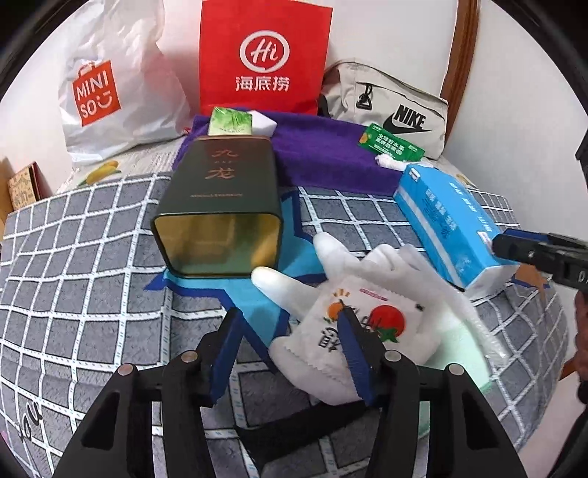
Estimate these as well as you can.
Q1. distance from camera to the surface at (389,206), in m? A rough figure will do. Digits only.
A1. 0.25

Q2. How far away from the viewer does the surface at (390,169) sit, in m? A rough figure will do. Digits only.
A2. 0.24

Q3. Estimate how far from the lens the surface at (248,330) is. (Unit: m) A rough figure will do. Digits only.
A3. 0.14

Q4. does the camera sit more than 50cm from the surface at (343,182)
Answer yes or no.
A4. no

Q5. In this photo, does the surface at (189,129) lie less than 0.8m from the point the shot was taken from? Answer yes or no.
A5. yes

